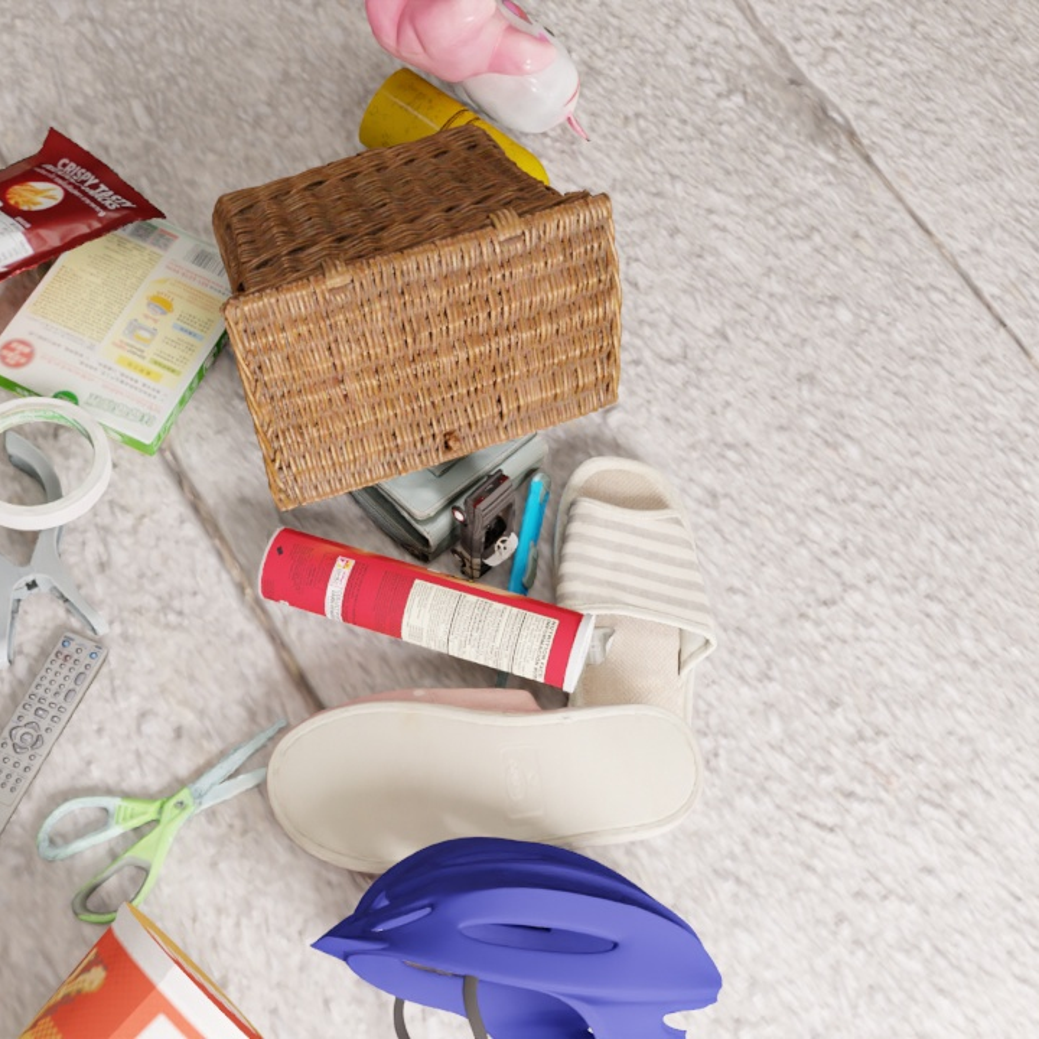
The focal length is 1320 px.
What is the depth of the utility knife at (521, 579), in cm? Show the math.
Edge pixels: (543, 471), (497, 686)
Real span across the line of sight ≈ 15.2 cm
Apparent span = √((543 - 497)² + (686 - 471)²) = 220 px
Depth = focal length × real span / apparent span = 1320 × 15.2 / 220 = 91.2 cm
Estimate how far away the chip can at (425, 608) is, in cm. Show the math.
Edge pixels: (263, 557), (587, 655)
Real span across the line of sight ≈ 21.9 cm
Apparent span = √((587 - 263)² + (655 - 557)²) = 338 px
Depth = focal length × real span / apparent span = 1320 × 21.9 / 338 = 85.5 cm
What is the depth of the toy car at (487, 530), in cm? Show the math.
Edge pixels: (510, 476), (461, 574)
Real span across the line of sight ≈ 7.4 cm
Apparent span = √((510 - 461)² + (574 - 476)²) = 110 px
Depth = focal length × real span / apparent span = 1320 × 7.4 / 110 = 88.8 cm
